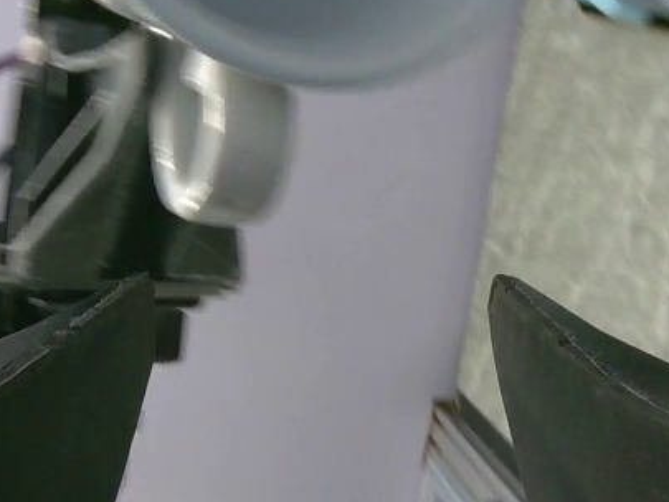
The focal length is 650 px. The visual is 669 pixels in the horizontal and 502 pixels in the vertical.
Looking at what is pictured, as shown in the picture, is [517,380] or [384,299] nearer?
[517,380]

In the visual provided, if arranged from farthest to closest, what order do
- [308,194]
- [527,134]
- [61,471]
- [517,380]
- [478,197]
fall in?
1. [478,197]
2. [308,194]
3. [527,134]
4. [517,380]
5. [61,471]

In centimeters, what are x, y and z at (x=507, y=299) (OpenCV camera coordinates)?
(3.6, 1.0, 13.4)

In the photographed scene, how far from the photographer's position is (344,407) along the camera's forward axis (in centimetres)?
79.5

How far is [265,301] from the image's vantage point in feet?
2.430

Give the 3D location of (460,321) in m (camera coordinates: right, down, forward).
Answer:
(0.154, 0.085, 0.800)

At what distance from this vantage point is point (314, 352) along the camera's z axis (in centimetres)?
76.9

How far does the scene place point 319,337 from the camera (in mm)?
766

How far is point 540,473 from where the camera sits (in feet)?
0.370

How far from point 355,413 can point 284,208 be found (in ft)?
0.881

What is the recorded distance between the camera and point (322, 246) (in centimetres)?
74.1

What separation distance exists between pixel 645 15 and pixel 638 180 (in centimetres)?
12.7

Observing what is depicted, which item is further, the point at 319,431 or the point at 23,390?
the point at 319,431

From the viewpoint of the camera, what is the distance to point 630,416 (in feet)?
0.248

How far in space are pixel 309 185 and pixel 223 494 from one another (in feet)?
1.244

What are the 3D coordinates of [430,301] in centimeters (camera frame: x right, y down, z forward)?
(11.5, 6.0, 78.6)

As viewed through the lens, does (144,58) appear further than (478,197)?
No

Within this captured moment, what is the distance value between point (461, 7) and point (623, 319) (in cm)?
46.4

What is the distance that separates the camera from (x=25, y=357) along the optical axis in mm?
96

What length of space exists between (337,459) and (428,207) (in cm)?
32.8

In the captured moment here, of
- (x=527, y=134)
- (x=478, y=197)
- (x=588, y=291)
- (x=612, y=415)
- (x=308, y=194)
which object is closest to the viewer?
(x=612, y=415)

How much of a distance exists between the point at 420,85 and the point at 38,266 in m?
0.609

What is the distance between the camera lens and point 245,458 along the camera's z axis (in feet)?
2.559
